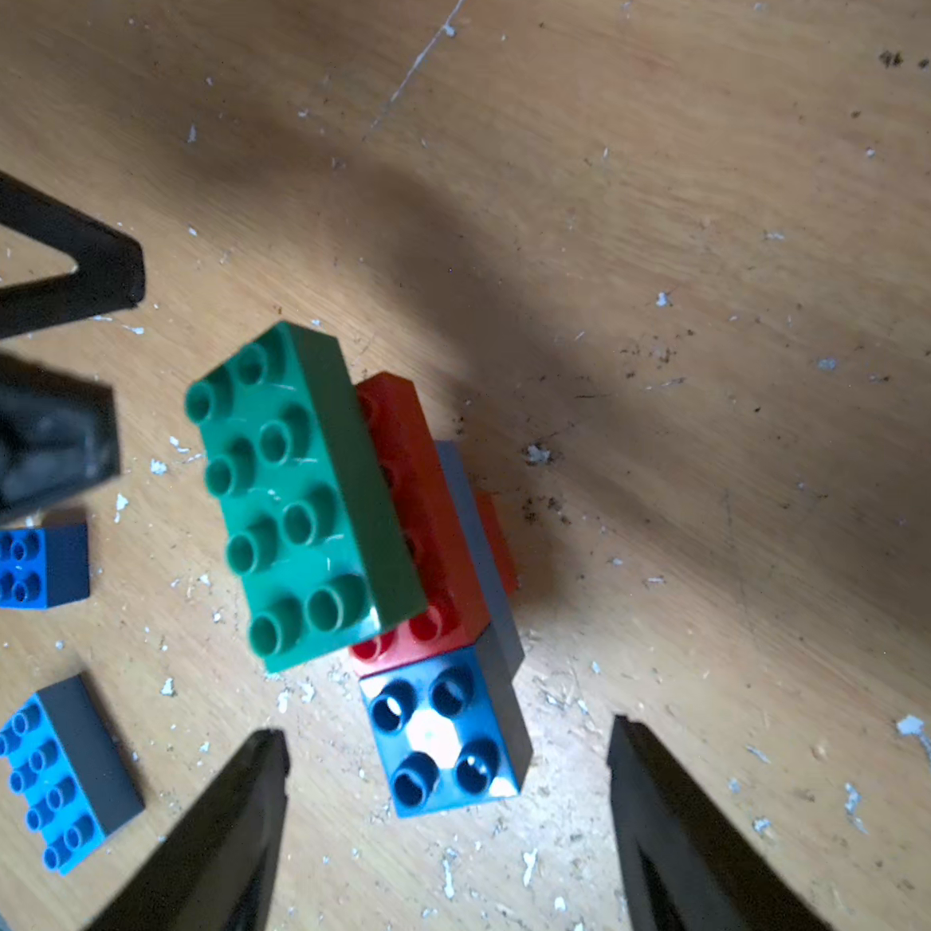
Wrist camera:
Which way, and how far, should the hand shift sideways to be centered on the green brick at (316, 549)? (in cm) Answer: left 2.4 centimetres
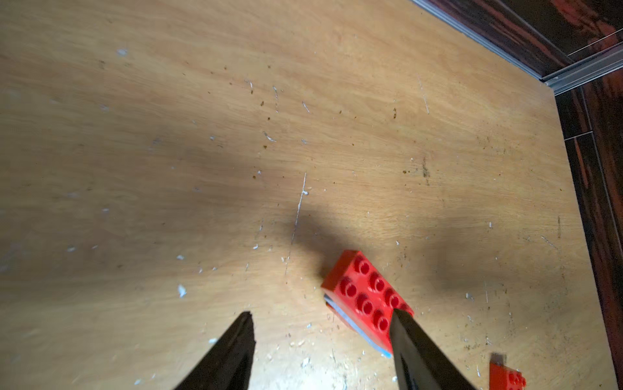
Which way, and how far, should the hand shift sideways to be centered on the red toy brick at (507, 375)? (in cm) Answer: right 22.2 centimetres
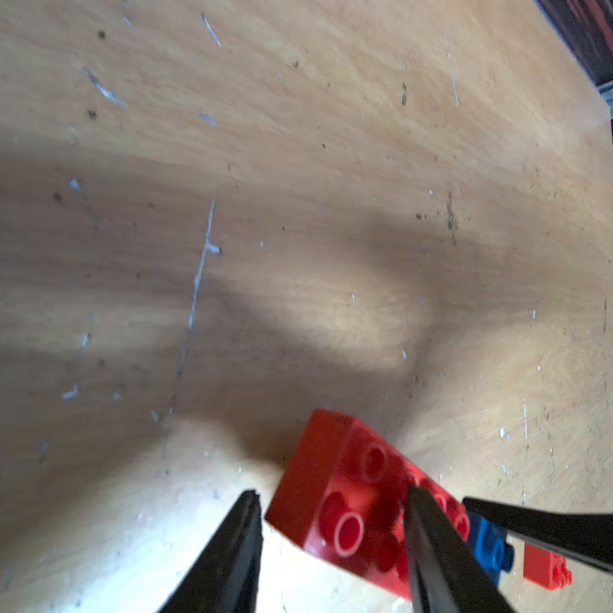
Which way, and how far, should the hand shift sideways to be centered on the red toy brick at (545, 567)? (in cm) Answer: right 16.3 centimetres
